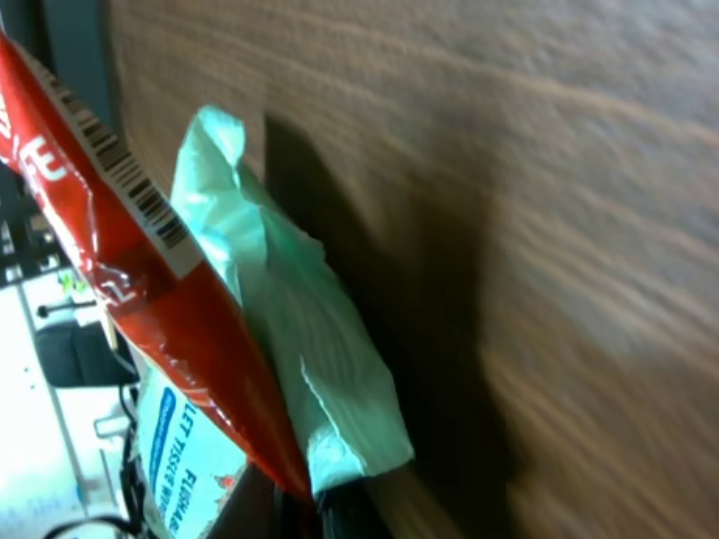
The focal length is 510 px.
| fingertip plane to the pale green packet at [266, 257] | 11 mm |
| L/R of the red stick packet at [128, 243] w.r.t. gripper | left |
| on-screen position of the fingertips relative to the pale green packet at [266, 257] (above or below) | below |
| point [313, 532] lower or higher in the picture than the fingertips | lower |
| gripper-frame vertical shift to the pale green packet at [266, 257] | up by 37 mm |
